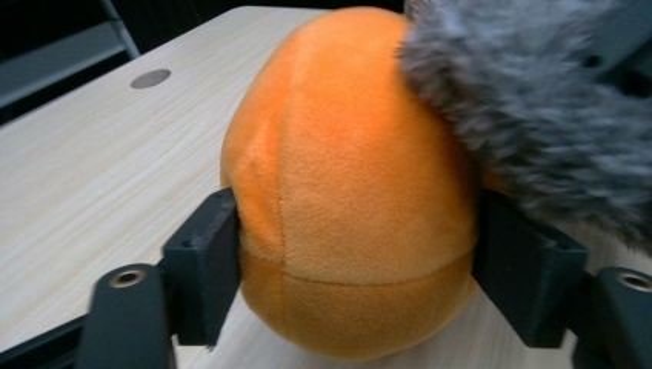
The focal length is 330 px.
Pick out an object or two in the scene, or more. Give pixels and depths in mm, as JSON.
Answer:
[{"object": "round orange plush ball", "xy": [346, 191], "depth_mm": 74}]

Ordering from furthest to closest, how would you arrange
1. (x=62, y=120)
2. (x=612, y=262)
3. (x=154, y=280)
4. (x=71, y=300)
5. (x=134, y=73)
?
1. (x=134, y=73)
2. (x=62, y=120)
3. (x=71, y=300)
4. (x=612, y=262)
5. (x=154, y=280)

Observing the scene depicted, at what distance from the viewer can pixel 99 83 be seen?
1.391ft

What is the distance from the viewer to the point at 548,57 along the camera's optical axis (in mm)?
68

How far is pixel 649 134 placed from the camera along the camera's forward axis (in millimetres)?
65

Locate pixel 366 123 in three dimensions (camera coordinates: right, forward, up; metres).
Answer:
(0.009, 0.074, 0.014)

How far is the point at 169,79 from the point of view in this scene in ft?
1.311

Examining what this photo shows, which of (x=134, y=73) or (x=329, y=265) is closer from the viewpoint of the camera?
(x=329, y=265)

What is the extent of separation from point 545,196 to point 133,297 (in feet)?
0.285

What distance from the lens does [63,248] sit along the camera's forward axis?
22.8 centimetres

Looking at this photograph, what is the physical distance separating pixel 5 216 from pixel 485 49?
1.145 ft

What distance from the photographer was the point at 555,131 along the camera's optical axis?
0.068 meters

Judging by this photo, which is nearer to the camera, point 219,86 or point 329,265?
point 329,265

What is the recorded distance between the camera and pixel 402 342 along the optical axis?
0.273ft

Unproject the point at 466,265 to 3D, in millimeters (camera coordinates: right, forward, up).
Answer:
(36, 86, -21)

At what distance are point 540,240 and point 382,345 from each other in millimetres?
43

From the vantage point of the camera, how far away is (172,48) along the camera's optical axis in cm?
47.5

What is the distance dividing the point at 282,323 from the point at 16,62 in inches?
80.31
